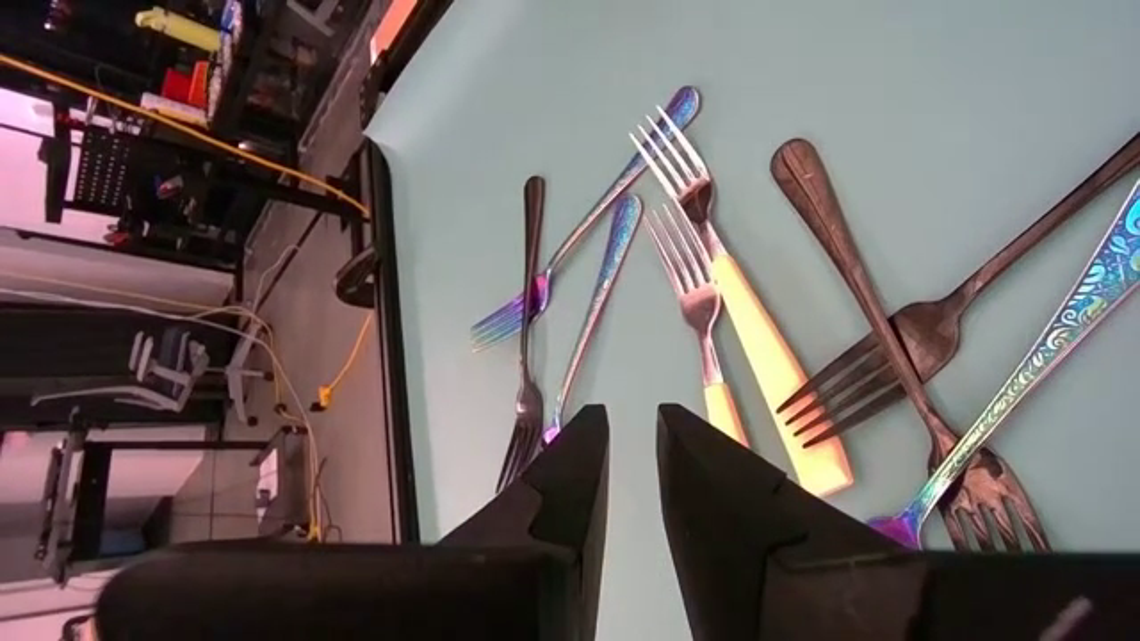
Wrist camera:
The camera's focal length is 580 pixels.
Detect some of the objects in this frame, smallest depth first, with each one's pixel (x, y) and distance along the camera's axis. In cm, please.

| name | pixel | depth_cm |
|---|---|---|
| iridescent rainbow fork | [1112, 273] | 16.8 |
| iridescent rainbow fork | [627, 210] | 31.9 |
| iridescent rainbow fork | [503, 323] | 38.9 |
| yellow bottle | [177, 25] | 200.8 |
| office chair | [164, 378] | 332.5 |

